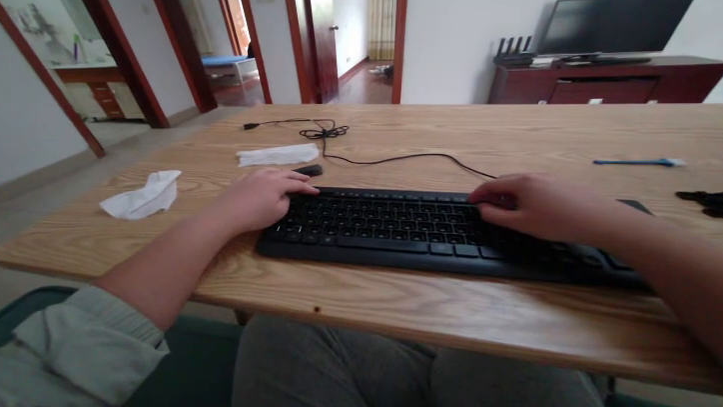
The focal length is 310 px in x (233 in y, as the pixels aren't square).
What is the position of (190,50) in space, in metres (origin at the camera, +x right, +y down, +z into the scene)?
(-1.565, -1.837, 2.452)

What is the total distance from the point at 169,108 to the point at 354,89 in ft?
10.307

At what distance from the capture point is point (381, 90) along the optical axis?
429.2cm

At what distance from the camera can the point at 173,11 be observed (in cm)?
222.5

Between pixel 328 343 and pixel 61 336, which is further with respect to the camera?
pixel 328 343

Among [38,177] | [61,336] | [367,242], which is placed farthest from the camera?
[38,177]

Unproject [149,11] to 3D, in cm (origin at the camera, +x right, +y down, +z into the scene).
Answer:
(-166.7, -199.0, 201.3)

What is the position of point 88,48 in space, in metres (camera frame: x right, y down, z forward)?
(-2.700, -2.009, 2.516)

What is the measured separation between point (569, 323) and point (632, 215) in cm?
12.4

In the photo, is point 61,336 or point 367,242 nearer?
point 61,336

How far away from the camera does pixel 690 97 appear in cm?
202.8

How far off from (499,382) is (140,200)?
0.585m

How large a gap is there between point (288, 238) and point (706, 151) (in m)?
0.679

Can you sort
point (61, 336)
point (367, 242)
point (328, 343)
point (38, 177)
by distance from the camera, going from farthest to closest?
point (38, 177), point (328, 343), point (367, 242), point (61, 336)

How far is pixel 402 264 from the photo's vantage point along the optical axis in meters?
0.326

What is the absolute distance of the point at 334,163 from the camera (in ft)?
1.701

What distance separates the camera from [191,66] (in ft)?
8.288

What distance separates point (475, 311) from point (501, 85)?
231.4 centimetres

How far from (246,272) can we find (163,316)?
83 mm

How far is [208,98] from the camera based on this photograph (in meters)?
2.887

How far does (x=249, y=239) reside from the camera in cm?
34.9

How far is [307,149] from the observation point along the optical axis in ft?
1.828
